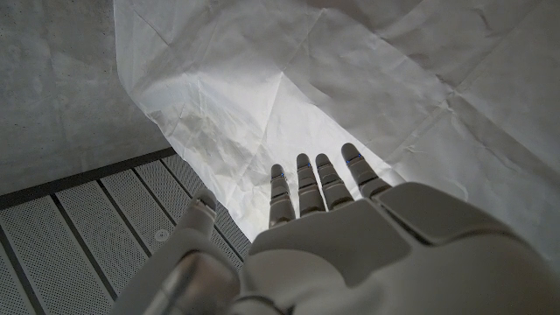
Input: Depth reading at the wrinkled white sheet at (289,79) (inches)? Answer in JSON.
Output: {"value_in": 14.6}
Input: nearer the camera? pixel (209,111) or pixel (347,132)
Answer in JSON.
Output: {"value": "pixel (347,132)"}
Input: depth check: pixel (57,194) vs pixel (131,33), which is farther
Answer in JSON.
Output: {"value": "pixel (57,194)"}
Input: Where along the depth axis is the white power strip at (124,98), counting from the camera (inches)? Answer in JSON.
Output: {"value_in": null}
